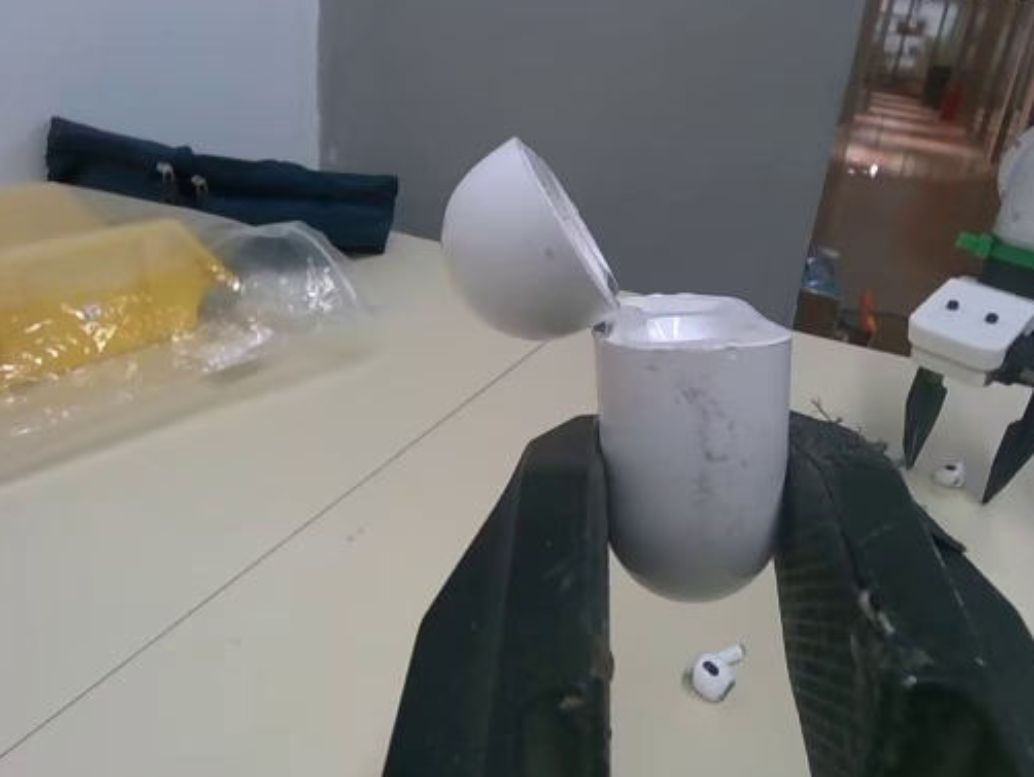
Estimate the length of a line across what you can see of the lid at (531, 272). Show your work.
Actual span ≈ 2.0 cm
Edge pixels: (468, 173), (571, 333)
Apparent span = √((571 - 468)² + (333 - 173)²) = 190 px
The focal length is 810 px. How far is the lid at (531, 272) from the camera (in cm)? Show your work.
Distance from the camera = focal length × actual span / apparent span = 810 × 2.0 / 190 = 8.5 cm
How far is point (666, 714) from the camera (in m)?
0.265
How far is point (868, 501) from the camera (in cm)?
7.3
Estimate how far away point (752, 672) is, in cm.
28.4
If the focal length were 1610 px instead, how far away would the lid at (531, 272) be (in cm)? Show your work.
Distance from the camera = focal length × actual span / apparent span = 1610 × 2.0 / 190 = 16.9 cm
